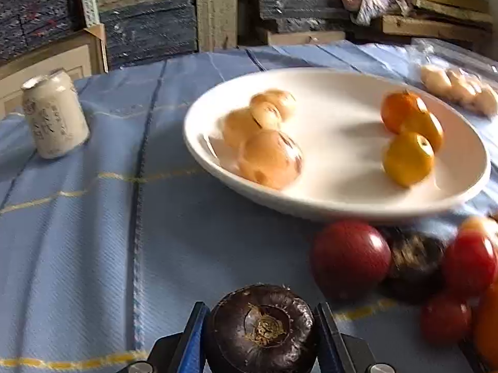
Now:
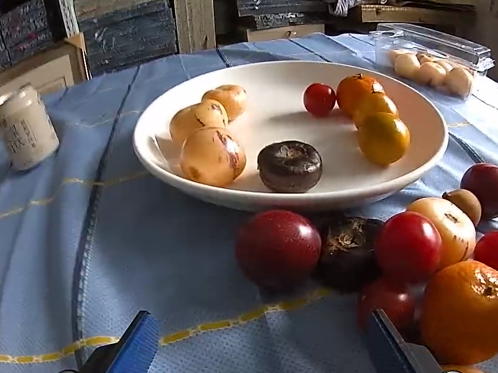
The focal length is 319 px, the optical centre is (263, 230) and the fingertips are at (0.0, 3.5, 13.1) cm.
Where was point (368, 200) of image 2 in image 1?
[426, 216]
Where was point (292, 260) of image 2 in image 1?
[365, 271]
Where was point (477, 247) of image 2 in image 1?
out of view
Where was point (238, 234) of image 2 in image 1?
[312, 241]
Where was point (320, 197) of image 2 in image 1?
[387, 211]
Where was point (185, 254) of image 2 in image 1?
[245, 259]
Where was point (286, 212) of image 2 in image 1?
[360, 223]
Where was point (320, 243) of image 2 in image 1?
[390, 256]
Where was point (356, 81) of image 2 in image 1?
[402, 98]
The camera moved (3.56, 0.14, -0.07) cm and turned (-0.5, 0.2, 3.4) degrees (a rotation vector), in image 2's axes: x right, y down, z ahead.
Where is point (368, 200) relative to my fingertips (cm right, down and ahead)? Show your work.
Match in image 1: (426, 216)
Lens distortion: too large to triangulate
Estimated depth ~ 17.0 cm
Right of the camera ~ 5.9 cm
Down from the camera ~ -1.7 cm
From the fingertips = (right, down, depth) - fingertips = (5.9, -1.7, 17.0) - (0.0, 3.5, 13.1) = (5.9, -5.2, 3.9) cm
Would closing now pinch that exact spot? no
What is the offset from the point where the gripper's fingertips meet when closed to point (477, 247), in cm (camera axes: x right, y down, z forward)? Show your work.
Match in image 1: out of view, so can't triangulate
Estimated depth ~ 14.8 cm
Right of the camera ~ 11.9 cm
Down from the camera ~ 1.0 cm
From the fingertips = (right, down, depth) - fingertips = (11.9, 1.0, 14.8) - (0.0, 3.5, 13.1) = (11.9, -2.5, 1.7) cm
Would closing now pinch that exact spot? no
